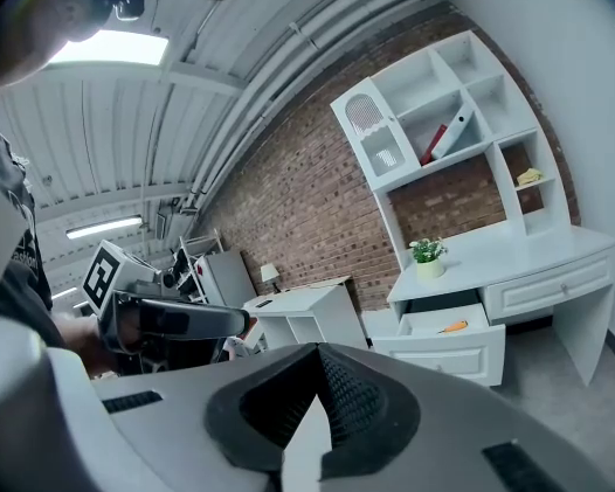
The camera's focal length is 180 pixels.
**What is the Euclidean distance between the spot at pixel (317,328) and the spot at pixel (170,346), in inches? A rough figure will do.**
50 in

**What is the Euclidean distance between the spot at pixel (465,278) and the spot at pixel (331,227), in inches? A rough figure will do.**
45 in

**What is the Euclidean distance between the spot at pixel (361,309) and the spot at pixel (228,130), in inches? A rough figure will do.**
87 in

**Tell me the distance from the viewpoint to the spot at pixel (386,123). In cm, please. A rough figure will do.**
Its depth is about 83 cm.

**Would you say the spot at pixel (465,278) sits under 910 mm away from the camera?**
yes

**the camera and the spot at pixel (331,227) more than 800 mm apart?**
yes

